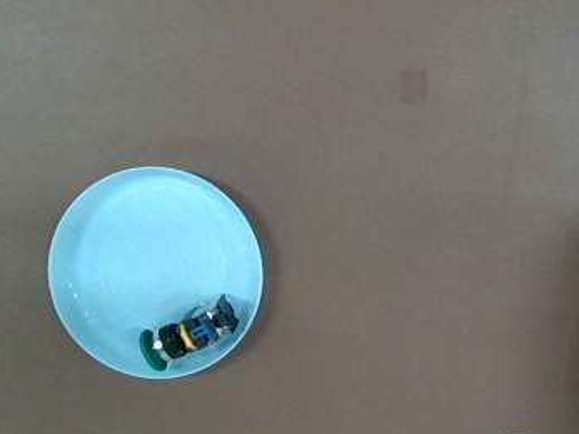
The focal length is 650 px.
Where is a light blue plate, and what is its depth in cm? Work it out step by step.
Position in the image: (149, 242)
Edges: (49, 272), (262, 272)
Size in the image = 262 − 49 = 213 px
Real size ≈ 18.6 cm
Distance from the camera = focal length × real size ÷ size in the image = 650 × 18.6 ÷ 213 = 56.8 cm
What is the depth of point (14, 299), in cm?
57.5
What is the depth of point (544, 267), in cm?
57.0
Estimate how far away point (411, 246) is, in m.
0.57
